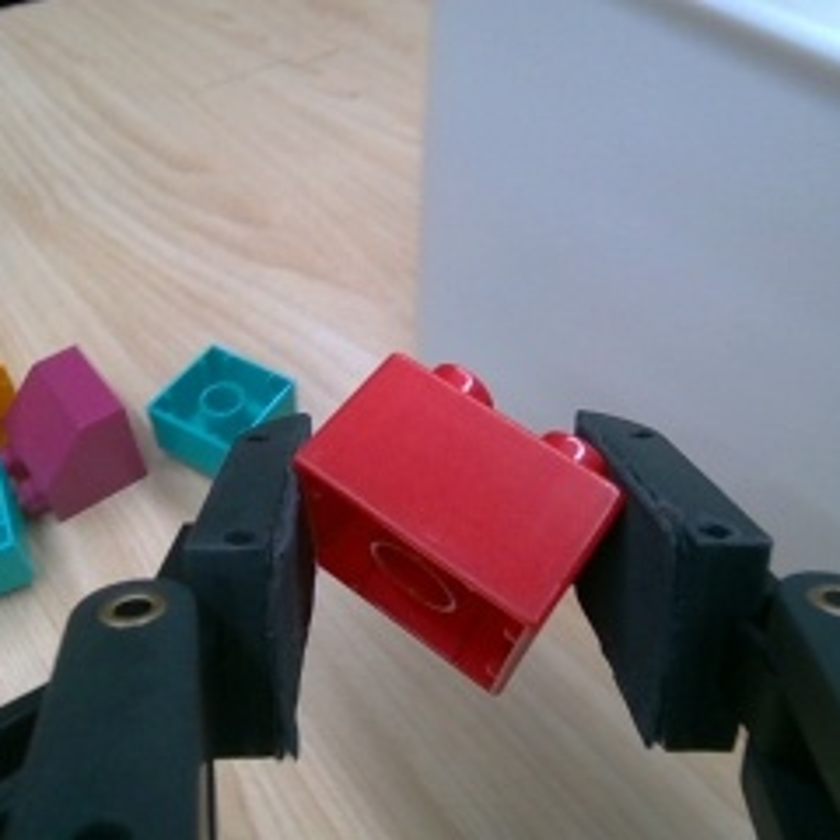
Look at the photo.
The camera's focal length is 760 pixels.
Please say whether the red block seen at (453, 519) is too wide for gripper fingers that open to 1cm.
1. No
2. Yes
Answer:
2. Yes
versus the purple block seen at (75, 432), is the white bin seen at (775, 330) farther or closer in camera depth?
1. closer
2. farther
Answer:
1. closer
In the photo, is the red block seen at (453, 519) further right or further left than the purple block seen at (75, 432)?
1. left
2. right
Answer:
2. right
